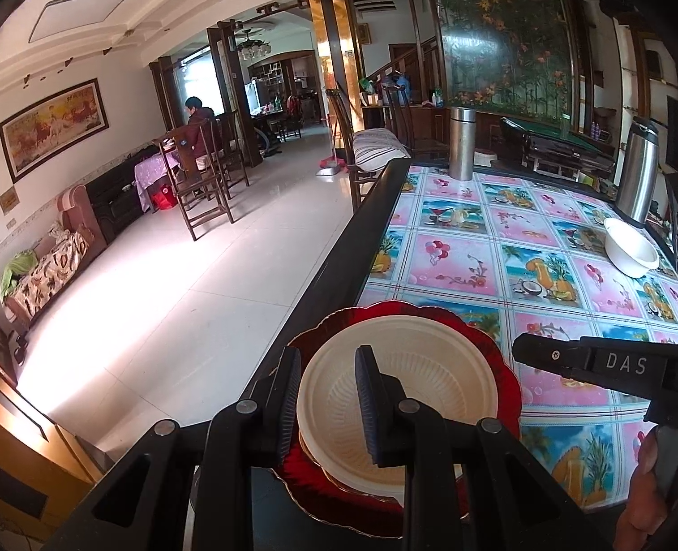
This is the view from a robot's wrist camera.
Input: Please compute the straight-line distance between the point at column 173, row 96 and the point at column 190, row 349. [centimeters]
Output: 479.6 cm
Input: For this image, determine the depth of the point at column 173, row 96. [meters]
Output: 3.528 m
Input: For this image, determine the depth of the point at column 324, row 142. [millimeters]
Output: 4663 mm
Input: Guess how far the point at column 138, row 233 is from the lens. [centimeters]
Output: 267.1 cm
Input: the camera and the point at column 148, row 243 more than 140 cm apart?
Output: Yes
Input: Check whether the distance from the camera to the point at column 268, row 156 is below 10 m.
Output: Yes
